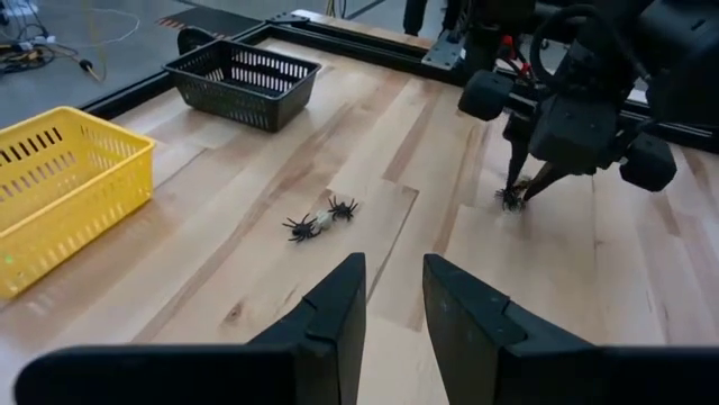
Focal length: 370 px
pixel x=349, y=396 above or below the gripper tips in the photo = below
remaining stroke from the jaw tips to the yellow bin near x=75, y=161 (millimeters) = 236
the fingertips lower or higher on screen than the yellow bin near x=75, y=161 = lower
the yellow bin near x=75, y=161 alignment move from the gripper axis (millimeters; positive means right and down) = -282, 21
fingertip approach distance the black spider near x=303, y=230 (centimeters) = 19.9
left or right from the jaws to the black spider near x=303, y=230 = left
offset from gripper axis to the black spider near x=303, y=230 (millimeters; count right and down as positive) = -63, 75
